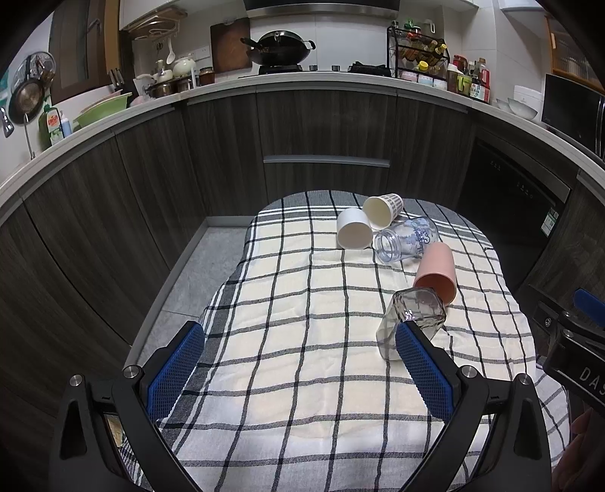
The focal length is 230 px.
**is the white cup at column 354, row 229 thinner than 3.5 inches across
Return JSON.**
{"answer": true}

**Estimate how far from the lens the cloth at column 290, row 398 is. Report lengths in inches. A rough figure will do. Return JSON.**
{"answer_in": 10}

